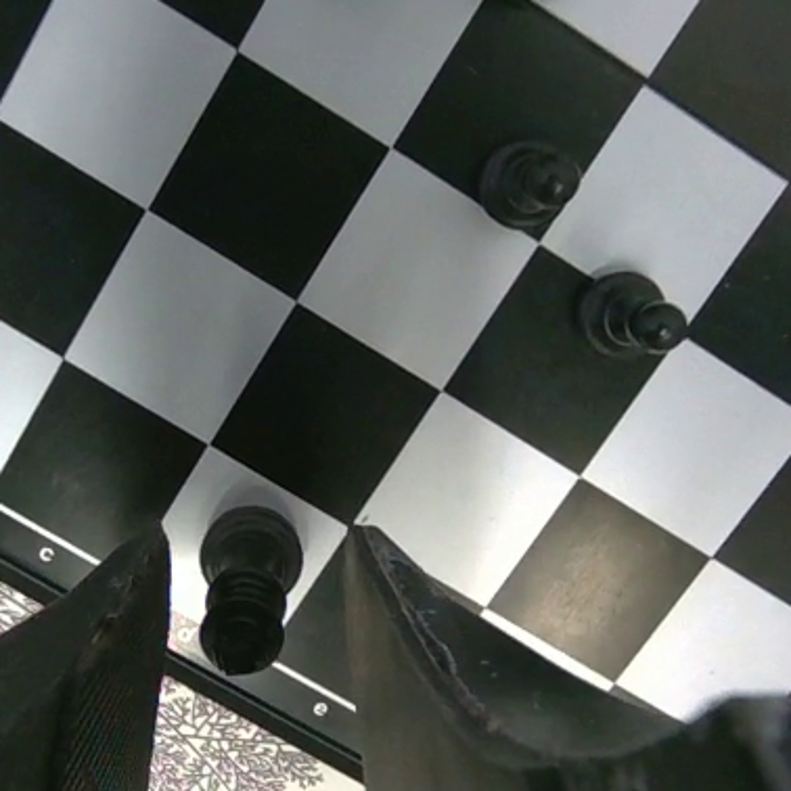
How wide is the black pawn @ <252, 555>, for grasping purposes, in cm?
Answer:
1.4 centimeters
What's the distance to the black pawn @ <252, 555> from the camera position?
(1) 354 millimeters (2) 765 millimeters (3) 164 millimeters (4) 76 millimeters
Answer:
(3) 164 millimeters
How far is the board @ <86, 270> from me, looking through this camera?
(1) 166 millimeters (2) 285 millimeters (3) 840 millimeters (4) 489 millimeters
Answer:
(1) 166 millimeters
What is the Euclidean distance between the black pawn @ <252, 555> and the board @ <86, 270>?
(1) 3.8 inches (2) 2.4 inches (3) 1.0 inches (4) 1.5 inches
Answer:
(2) 2.4 inches
